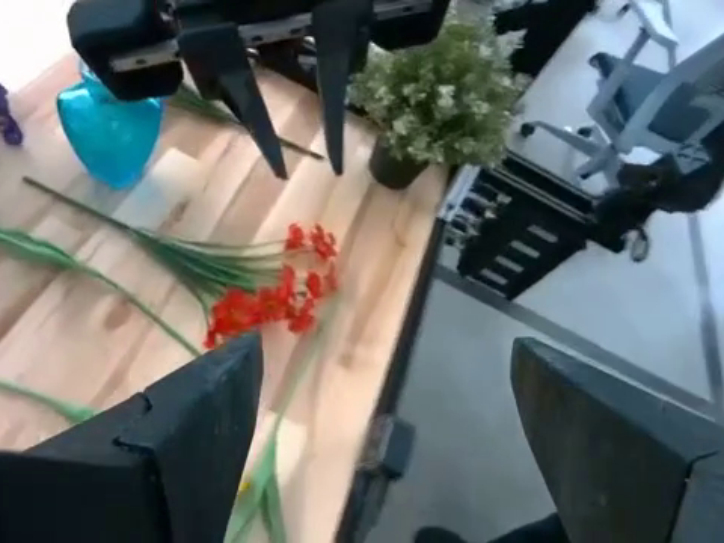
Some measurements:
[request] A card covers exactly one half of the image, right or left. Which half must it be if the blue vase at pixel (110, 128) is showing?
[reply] Right.
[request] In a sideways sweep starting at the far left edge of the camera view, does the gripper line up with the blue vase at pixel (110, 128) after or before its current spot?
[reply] Before.
